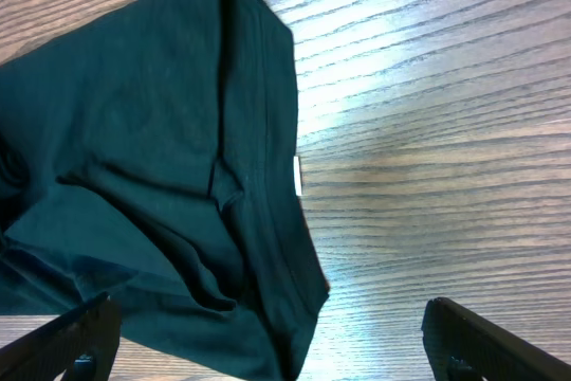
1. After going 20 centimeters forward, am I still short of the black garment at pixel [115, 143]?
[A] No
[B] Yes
[A]
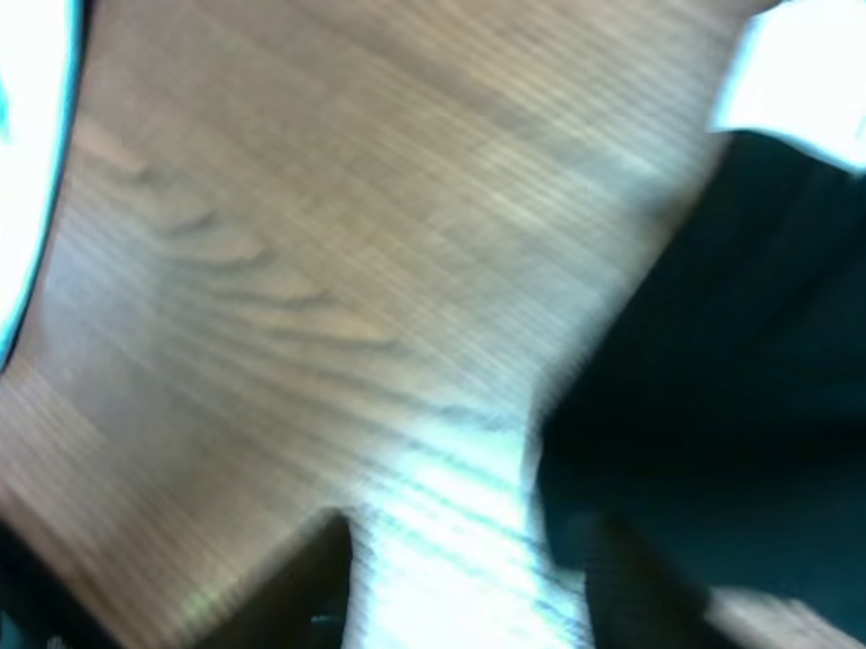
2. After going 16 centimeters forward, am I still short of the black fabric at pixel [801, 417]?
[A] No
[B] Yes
[A]
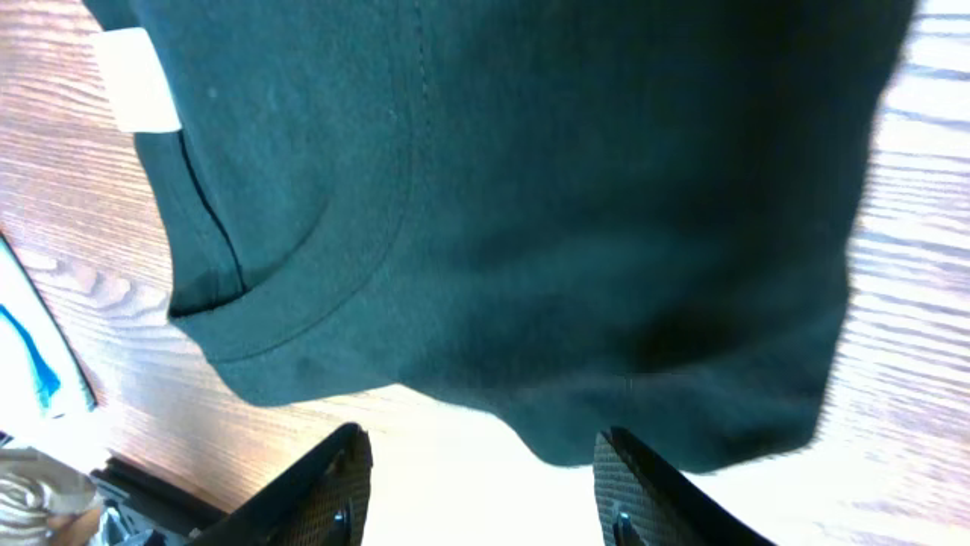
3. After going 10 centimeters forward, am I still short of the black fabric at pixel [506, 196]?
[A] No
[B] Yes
[A]
